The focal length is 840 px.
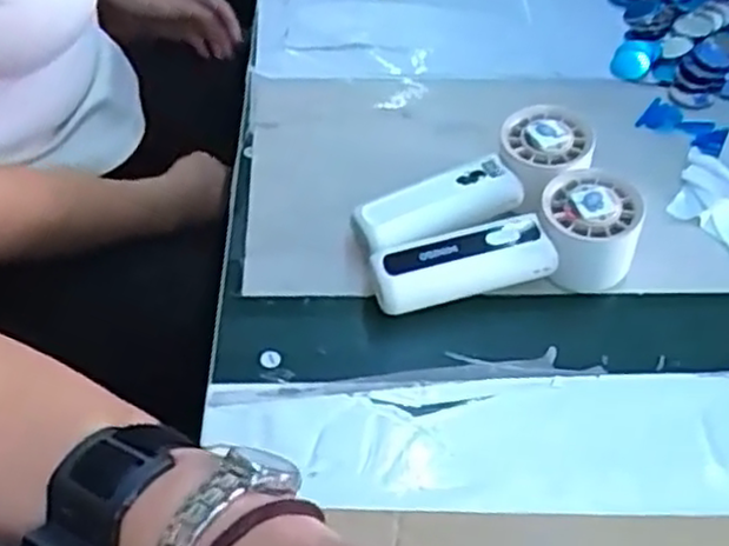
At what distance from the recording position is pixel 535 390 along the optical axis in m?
0.450

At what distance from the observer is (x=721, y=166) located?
56.2 centimetres

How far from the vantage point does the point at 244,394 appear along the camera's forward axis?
439 millimetres

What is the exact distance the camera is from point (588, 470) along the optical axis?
0.414m

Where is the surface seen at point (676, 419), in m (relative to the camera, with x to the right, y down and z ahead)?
(0.166, 0.078, 0.436)

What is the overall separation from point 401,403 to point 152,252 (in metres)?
0.367

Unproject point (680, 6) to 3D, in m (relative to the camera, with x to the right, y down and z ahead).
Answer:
(0.268, -0.227, 0.698)

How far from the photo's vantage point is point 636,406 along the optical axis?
0.442 meters

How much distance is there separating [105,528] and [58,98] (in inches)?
19.49

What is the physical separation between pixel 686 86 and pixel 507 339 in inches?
12.17

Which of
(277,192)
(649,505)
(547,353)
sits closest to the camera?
(649,505)

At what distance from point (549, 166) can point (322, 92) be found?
201 millimetres

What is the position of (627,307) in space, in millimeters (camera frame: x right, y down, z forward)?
(157, 21, 492)

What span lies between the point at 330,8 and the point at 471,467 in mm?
434

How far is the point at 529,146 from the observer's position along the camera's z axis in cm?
50.0

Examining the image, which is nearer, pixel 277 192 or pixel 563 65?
pixel 277 192

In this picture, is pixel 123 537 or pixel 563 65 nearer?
pixel 123 537

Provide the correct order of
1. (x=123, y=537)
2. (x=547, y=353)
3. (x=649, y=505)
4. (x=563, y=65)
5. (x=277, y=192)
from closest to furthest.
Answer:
(x=123, y=537) < (x=649, y=505) < (x=547, y=353) < (x=277, y=192) < (x=563, y=65)

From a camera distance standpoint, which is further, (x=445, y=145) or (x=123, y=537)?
(x=445, y=145)

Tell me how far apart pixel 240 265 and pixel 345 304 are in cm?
6.9

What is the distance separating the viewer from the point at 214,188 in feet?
2.563

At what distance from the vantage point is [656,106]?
2.021ft

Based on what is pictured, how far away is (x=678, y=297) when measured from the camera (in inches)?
19.65
